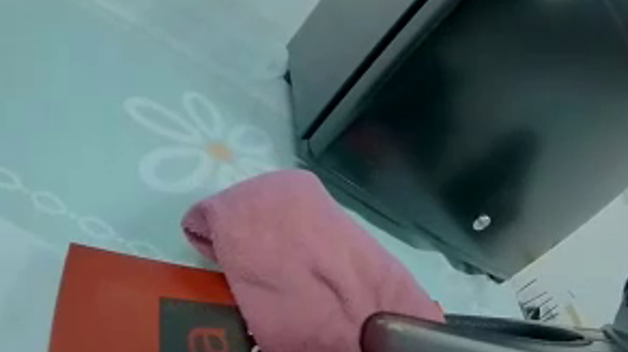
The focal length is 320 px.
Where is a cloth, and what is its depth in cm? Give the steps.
Position in the image: (306, 265)
Edges: (241, 183), (362, 348)
Apparent size = sqrt((362 - 241)^2 + (348 - 183)^2) = 205 px
True size ≈ 8.7 cm
Distance = focal length * true size / apparent size = 320 * 8.7 / 205 = 13.6 cm
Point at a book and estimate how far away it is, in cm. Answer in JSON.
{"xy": [127, 338], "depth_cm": 9.1}
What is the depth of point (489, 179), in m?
0.30
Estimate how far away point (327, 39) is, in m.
0.36
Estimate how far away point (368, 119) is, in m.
0.26
